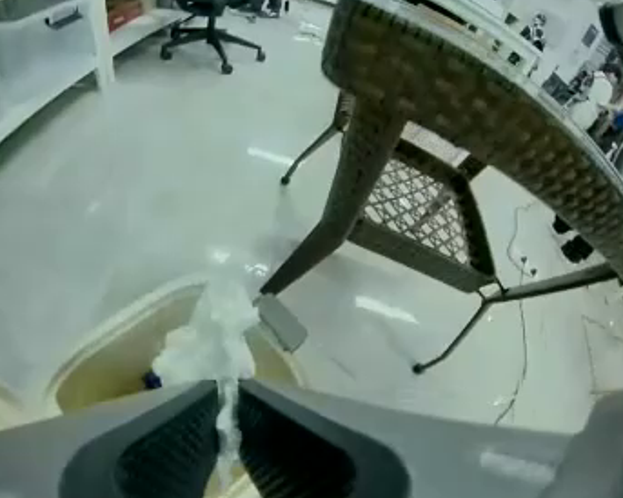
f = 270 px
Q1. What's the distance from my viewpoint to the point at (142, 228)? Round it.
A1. 67 centimetres

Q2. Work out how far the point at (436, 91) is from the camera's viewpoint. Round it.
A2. 19 centimetres

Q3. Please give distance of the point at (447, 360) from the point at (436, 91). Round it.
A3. 89 centimetres

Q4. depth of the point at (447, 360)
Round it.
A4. 87 centimetres

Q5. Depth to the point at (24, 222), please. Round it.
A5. 51 centimetres

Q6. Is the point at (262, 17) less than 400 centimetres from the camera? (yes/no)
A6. yes

